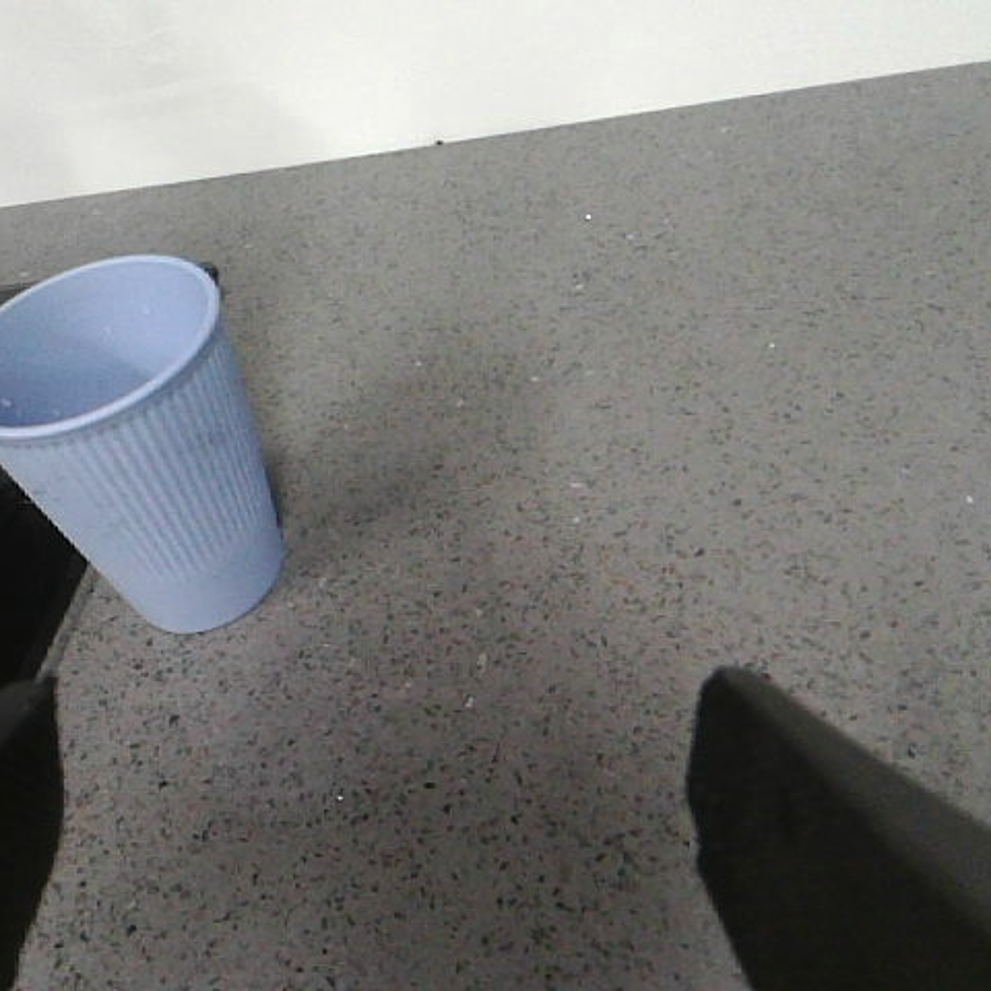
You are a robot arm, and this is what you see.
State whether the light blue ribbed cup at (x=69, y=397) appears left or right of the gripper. left
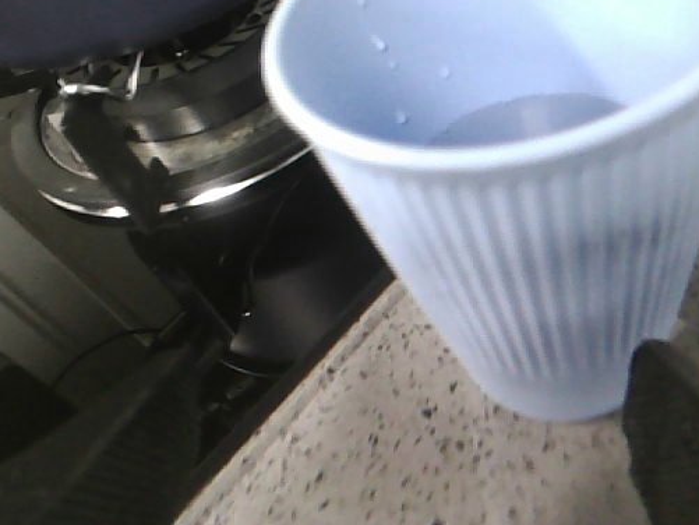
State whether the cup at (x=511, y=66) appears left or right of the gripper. right
